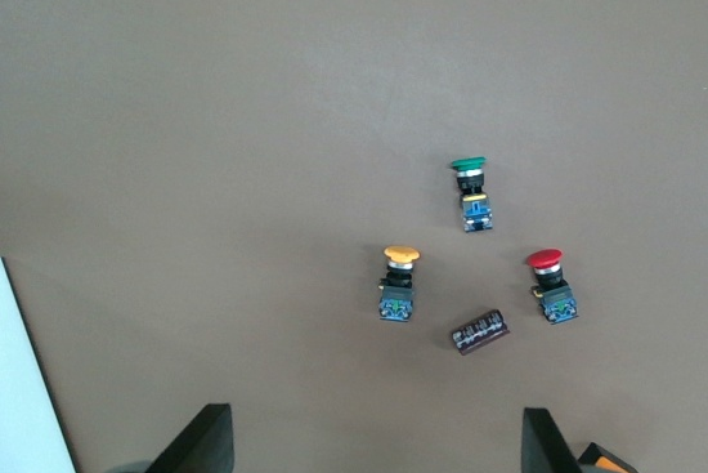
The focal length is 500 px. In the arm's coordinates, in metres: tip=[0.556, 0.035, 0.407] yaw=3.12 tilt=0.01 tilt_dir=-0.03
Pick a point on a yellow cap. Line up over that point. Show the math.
Yellow cap: pixel (402, 255)
Going straight down, the gripper lands at: (405, 253)
Gap right in the image ~ -0.003 m
Gap up in the image ~ -0.002 m
Image right, in the arm's axes = (cos(yaw), sin(yaw)) = (cos(3.12), sin(3.12)) = (-1.000, 0.022)
Image up, in the arm's axes = (-sin(yaw), cos(yaw)) = (-0.022, -1.000)
Move = gap right * image right + gap up * image up = -0.003 * (-1.000, 0.022) + (-0.002) * (-0.022, -1.000) = (0.003, 0.002) m
Goal = tip + move = (0.556, 0.035) + (0.003, 0.002) = (0.559, 0.037) m
Length of the move = sqrt(0.003**2 + 0.002**2) = 0.004 m
Lined up already (within 0.02 m)? 0.004 < 0.02, so yes
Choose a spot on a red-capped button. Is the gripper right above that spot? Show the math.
Red-capped button: pixel (545, 259)
Going straight down, the gripper lands at: (405, 253)
Gap right in the image ~ 0.153 m
Gap up in the image ~ -0.010 m
Image right, in the arm's axes = (cos(yaw), sin(yaw)) = (cos(3.12), sin(3.12)) = (-1.000, 0.022)
Image up, in the arm's axes = (-sin(yaw), cos(yaw)) = (-0.022, -1.000)
Move = gap right * image right + gap up * image up = 0.153 * (-1.000, 0.022) + (-0.010) * (-0.022, -1.000) = (-0.153, 0.013) m
Goal = tip + move = (0.556, 0.035) + (-0.153, 0.013) = (0.403, 0.048) m
Length of the move = sqrt((-0.153)**2 + 0.013**2) = 0.154 m
Lined up (within 0.02 m)? 0.154 >= 0.02, so no
